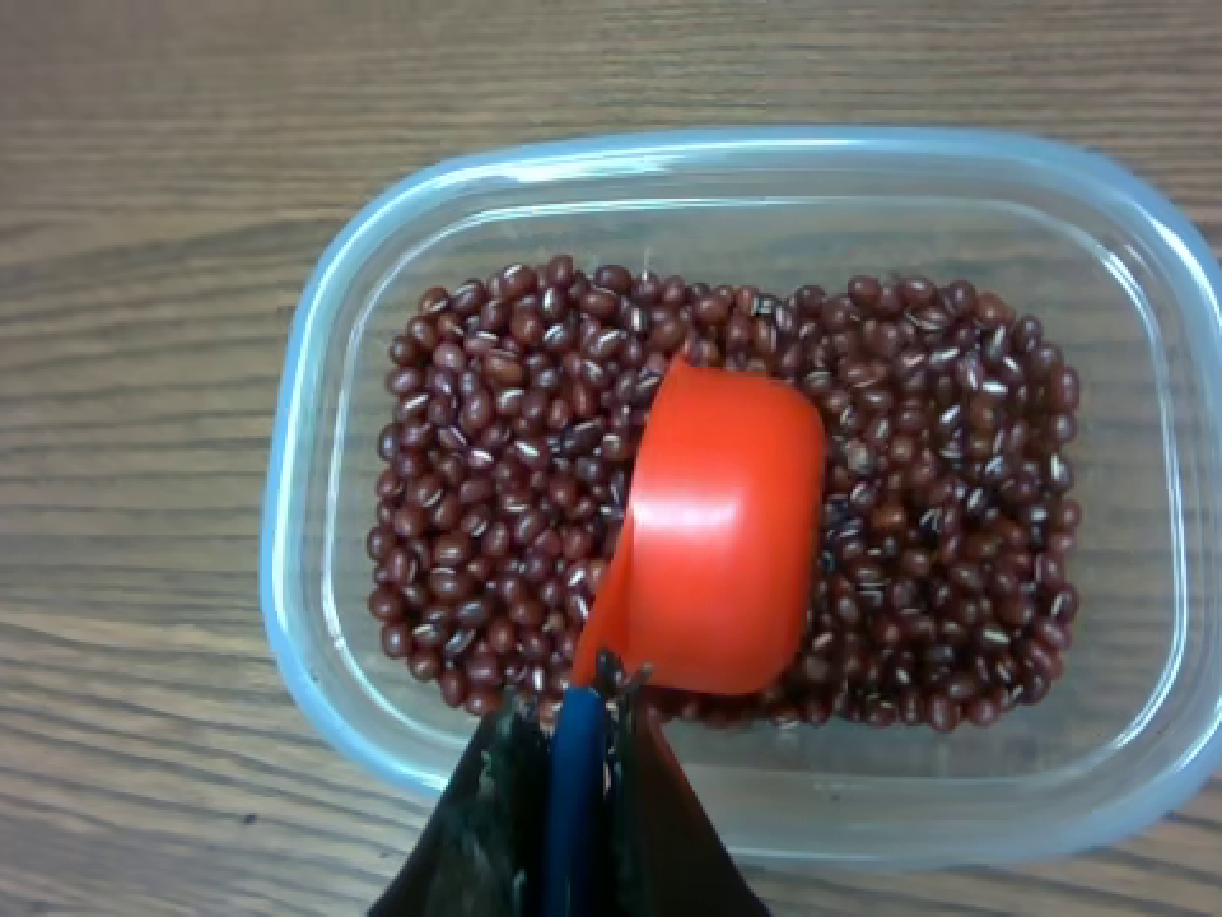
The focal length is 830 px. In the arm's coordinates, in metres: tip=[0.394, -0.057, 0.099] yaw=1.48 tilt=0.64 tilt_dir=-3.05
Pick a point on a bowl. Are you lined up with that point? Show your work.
Bowl: pixel (775, 207)
Going straight down, the gripper lands at: (657, 687)
Error right in the image ≈ 0.026 m
Error up in the image ≈ 0.090 m
Image right, in the arm's axes = (cos(yaw), sin(yaw)) = (cos(1.48), sin(1.48)) = (0.091, 0.996)
Image up, in the arm's axes = (-sin(yaw), cos(yaw)) = (-0.996, 0.091)
Move = error right × image right + error up × image up = 0.026 × (0.091, 0.996) + 0.090 × (-0.996, 0.091) = (-0.087, 0.034) m
New position = tip + move = (0.394, -0.057) + (-0.087, 0.034) = (0.307, -0.023) m
Distance to move = √((-0.087)² + 0.034²) = 0.093 m
Lined up (within 0.02 m)? 0.093 ≥ 0.02, so no
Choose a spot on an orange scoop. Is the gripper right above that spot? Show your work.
Orange scoop: pixel (701, 594)
Going straight down, the gripper lands at: (657, 687)
Error right in the image ≈ 0.011 m
Error up in the image ≈ 0.020 m
Image right, in the arm's axes = (cos(yaw), sin(yaw)) = (cos(1.48), sin(1.48)) = (0.091, 0.996)
Image up, in the arm's axes = (-sin(yaw), cos(yaw)) = (-0.996, 0.091)
Move = error right × image right + error up × image up = 0.011 × (0.091, 0.996) + 0.020 × (-0.996, 0.091) = (-0.019, 0.013) m
New position = tip + move = (0.394, -0.057) + (-0.019, 0.013) = (0.375, -0.044) m
Distance to move = √((-0.019)² + 0.013²) = 0.023 m
Lined up (within 0.02 m)? 0.023 ≥ 0.02, so no
